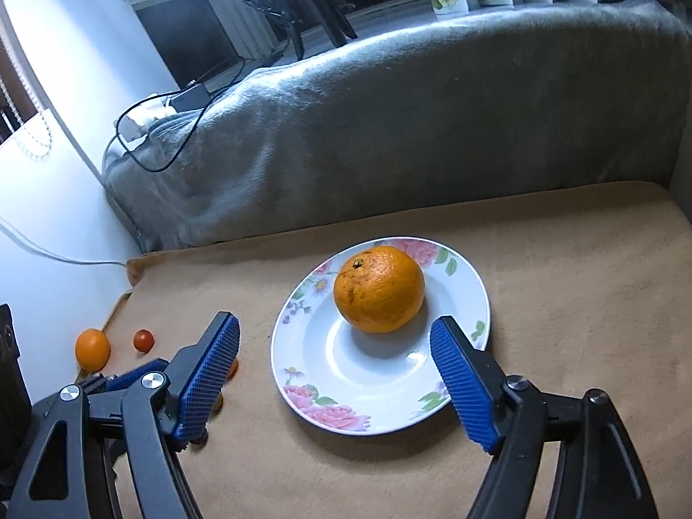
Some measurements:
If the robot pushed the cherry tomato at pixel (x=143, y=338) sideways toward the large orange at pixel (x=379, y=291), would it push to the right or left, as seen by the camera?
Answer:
Right
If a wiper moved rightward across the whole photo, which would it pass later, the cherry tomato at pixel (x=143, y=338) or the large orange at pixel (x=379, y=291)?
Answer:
The large orange
